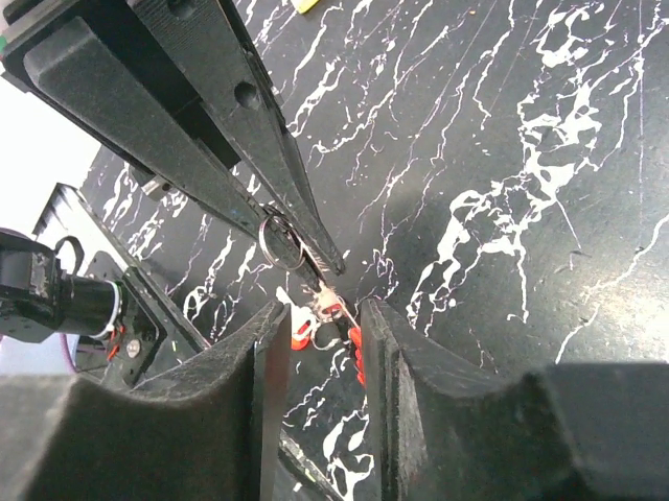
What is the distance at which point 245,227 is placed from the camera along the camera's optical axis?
15.7cm

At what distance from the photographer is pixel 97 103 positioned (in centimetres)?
12.1

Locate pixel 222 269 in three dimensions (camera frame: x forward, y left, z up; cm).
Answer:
(38.6, 10.6, -1.4)

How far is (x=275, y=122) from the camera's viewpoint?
156 millimetres

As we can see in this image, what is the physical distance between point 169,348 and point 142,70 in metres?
0.33

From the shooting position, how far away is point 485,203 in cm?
26.1

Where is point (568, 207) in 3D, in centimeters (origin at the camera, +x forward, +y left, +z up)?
(23.3, -13.3, 2.7)

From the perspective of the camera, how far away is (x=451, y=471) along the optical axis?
63 mm

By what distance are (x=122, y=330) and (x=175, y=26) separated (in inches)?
15.72

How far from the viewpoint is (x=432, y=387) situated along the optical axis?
6.8 cm

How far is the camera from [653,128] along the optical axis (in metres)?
0.22

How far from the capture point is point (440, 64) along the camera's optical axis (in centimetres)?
30.8

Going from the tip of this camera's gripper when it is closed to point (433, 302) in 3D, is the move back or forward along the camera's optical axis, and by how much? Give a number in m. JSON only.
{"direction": "forward", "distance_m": 0.114}

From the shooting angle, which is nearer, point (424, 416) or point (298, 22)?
point (424, 416)

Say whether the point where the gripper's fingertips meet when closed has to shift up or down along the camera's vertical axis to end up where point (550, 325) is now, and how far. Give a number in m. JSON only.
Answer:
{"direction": "down", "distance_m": 0.022}

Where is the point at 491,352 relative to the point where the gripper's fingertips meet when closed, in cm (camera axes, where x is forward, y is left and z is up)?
(8.7, -9.8, -4.0)

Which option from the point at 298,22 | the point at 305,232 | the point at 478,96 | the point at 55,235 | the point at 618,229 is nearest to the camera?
the point at 305,232

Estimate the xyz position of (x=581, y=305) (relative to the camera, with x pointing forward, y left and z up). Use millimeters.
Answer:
(217, -131, -27)

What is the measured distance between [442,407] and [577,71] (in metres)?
0.27

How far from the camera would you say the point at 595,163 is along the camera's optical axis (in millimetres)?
231

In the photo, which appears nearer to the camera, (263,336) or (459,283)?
(263,336)

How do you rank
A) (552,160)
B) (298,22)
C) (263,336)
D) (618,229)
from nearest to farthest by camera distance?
(263,336) < (618,229) < (552,160) < (298,22)

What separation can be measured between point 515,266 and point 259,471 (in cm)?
19.8

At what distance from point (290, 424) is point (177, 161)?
225 mm

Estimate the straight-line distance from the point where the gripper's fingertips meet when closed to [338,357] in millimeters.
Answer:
153

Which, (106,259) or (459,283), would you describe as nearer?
(459,283)

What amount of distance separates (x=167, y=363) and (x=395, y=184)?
280mm
